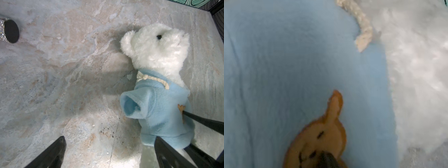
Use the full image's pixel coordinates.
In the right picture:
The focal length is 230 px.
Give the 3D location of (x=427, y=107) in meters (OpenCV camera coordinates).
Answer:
(0.054, 0.012, 0.169)

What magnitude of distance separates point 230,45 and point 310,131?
0.046 metres

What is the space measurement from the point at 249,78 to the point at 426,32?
0.129 meters

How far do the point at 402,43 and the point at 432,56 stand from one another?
18 mm

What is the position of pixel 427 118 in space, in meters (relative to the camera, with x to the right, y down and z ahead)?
(0.054, 0.018, 0.172)

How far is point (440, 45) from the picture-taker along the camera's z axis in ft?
0.537

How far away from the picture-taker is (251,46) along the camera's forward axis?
76 millimetres

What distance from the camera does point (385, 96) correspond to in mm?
142

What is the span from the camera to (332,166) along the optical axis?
0.094 m

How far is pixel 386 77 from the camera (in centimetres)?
14.3

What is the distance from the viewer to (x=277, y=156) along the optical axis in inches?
3.30

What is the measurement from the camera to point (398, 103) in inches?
6.35

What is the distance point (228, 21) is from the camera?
0.071 metres
